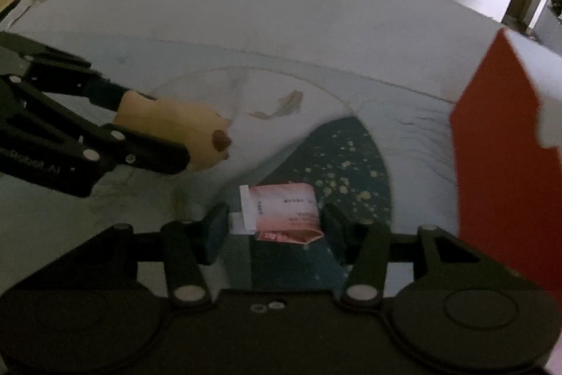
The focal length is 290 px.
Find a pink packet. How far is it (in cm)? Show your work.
Position in the image: (282, 213)
Endpoints: (243, 216), (318, 213)
Span in the image = √((318 − 243)² + (216 − 213)²) = 75 px
Actual span ≈ 3.3 cm
Distance = focal length × actual span ÷ span in the image = 290 × 3.3 ÷ 75 = 12.8 cm
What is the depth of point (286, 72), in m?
0.256
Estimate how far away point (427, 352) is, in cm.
3.7
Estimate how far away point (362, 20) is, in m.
0.319
